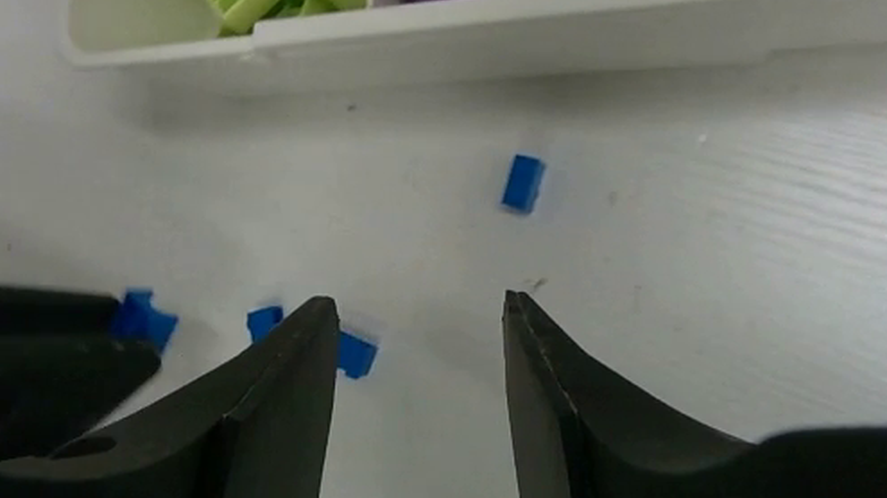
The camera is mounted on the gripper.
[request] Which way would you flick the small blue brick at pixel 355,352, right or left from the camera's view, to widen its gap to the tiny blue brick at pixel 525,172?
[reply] left
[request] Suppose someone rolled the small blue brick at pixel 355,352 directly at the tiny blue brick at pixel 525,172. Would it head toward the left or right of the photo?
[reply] right
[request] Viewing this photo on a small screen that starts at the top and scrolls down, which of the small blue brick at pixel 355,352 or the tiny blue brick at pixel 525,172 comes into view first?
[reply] the tiny blue brick
